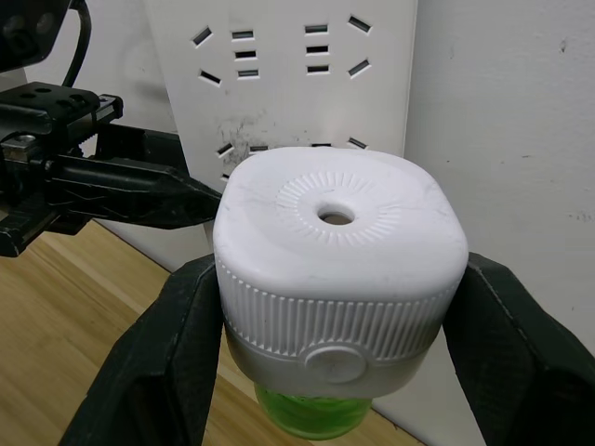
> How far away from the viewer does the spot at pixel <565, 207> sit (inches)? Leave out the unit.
6.5
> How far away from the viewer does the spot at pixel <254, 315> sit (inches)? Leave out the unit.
2.9
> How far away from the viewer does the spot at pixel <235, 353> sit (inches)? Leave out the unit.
3.5
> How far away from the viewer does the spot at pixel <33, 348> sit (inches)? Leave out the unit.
13.3
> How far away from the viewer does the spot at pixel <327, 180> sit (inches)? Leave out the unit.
3.9
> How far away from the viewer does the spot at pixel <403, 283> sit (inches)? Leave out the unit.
2.7
